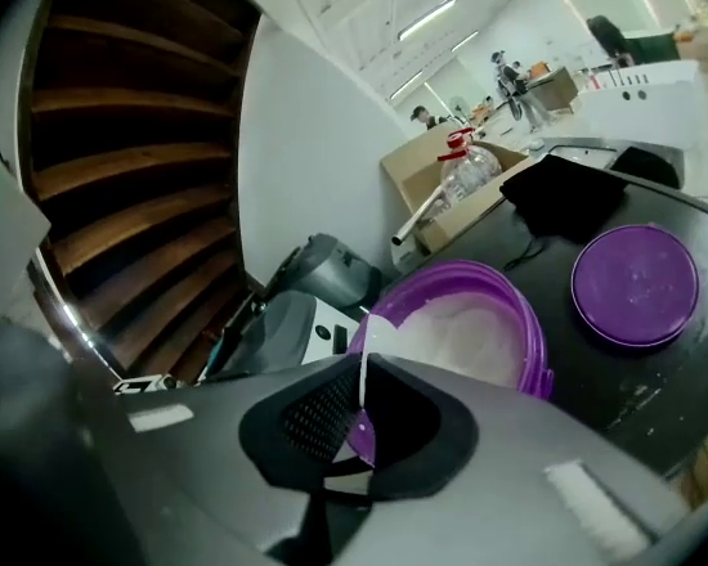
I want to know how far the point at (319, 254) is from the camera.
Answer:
101.4 centimetres
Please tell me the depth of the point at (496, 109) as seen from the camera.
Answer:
307.3 centimetres
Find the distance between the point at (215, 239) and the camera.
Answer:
120.4 centimetres
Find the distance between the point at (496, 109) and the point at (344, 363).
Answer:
646.7 centimetres
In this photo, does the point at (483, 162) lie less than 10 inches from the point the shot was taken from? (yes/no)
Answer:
no
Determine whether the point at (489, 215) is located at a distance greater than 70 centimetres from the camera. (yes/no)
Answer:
no
